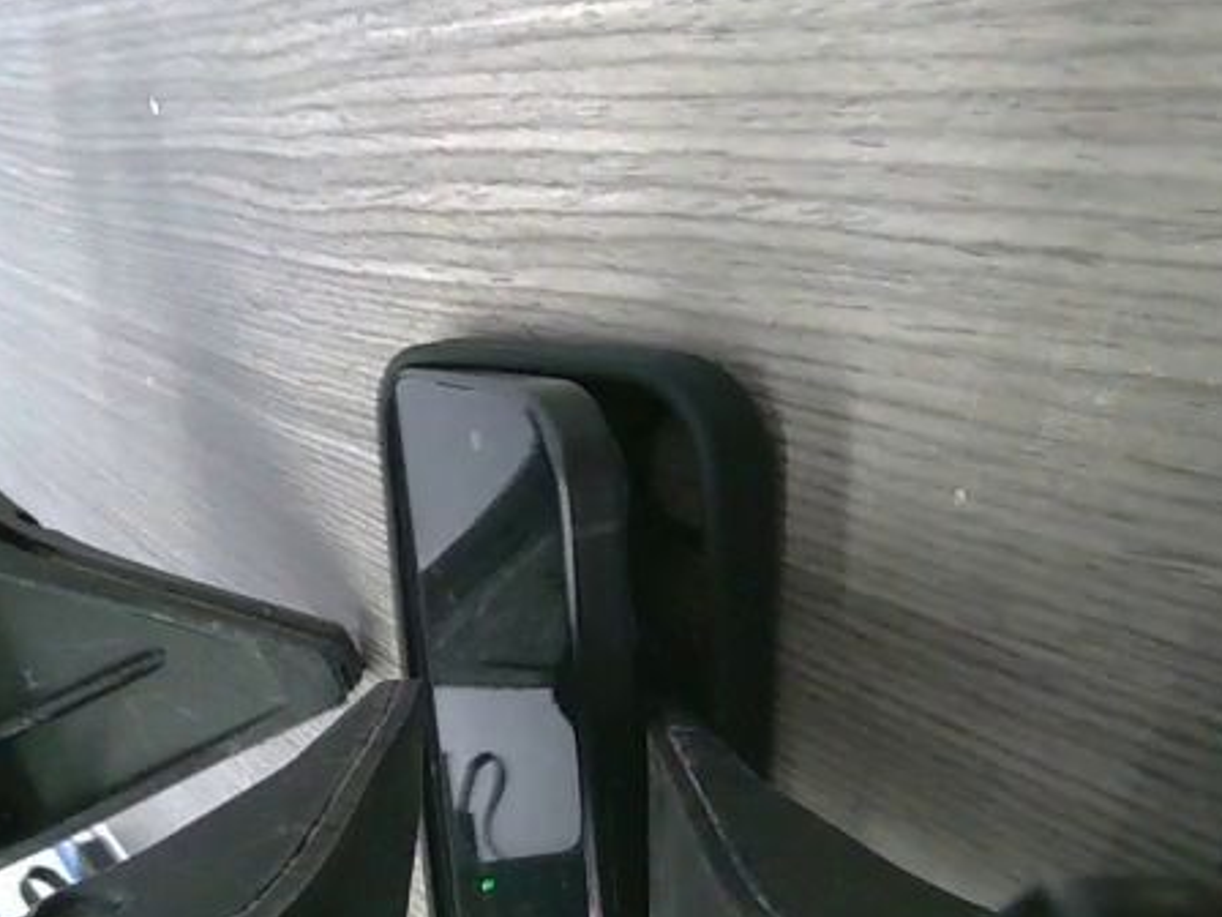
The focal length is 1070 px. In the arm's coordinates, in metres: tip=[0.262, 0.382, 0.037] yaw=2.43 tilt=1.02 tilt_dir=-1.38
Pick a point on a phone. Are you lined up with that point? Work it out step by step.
Phone: pixel (505, 470)
Going straight down, the gripper lands at: (524, 722)
Error right in the image ~ -0.005 m
Error up in the image ~ 0.035 m
Image right, in the arm's axes = (cos(yaw), sin(yaw)) = (cos(2.43), sin(2.43)) = (-0.757, 0.653)
Image up, in the arm's axes = (-sin(yaw), cos(yaw)) = (-0.653, -0.757)
Move = error right * image right + error up * image up = -0.005 * (-0.757, 0.653) + 0.035 * (-0.653, -0.757) = (-0.019, -0.030) m
Goal = tip + move = (0.262, 0.382) + (-0.019, -0.030) = (0.243, 0.352) m
Distance to move = sqrt((-0.019)**2 + (-0.030)**2) = 0.036 m
Lined up (within 0.02 m)? 0.036 >= 0.02, so no
